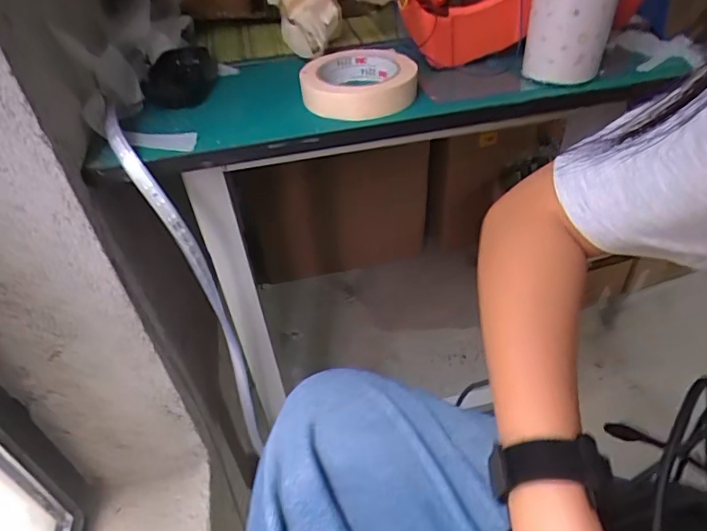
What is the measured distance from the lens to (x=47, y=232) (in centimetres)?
41.9

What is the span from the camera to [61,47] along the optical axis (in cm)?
42.1

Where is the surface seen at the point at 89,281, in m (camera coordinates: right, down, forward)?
(-0.241, 0.015, 0.458)

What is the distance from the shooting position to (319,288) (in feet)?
4.124

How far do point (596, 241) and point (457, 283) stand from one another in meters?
0.990

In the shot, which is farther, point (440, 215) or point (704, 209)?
point (440, 215)

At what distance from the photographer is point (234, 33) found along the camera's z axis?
24.63 inches

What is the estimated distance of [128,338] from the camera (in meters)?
0.511

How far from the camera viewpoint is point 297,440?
1.219 ft

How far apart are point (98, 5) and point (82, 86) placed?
21.4cm

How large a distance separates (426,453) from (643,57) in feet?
1.712

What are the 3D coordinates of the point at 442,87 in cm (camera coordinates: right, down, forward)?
(8.5, -17.1, 48.3)

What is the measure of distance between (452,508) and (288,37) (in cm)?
49.5

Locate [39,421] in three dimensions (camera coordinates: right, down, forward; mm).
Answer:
(-348, 173, 557)

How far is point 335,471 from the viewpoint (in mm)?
361

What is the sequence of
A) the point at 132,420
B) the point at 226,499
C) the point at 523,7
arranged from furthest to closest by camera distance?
the point at 226,499 > the point at 132,420 > the point at 523,7

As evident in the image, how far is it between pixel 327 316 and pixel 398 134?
79.1 cm

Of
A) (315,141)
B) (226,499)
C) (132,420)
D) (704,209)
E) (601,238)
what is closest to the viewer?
(704,209)

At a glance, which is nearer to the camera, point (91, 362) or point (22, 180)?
point (22, 180)

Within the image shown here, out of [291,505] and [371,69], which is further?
[371,69]

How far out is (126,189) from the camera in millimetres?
454

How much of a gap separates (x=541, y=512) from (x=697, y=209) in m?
0.167

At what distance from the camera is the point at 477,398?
0.906 meters
